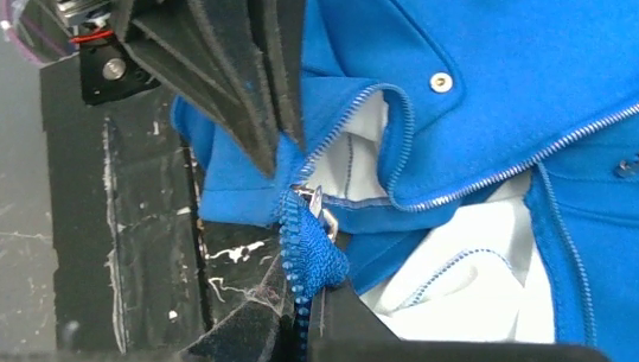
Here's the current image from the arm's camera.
Depth comparison of the point at column 493, row 68 and the point at column 85, row 179: the farther is the point at column 85, row 179.
Depth comparison of the point at column 126, row 304 and the point at column 455, row 242: the farther is the point at column 126, row 304.
Depth comparison of the point at column 580, row 138 and the point at column 55, row 30: the farther is the point at column 55, row 30.
Seen from the camera, the point at column 607, row 72 lies at a depth of 285mm.
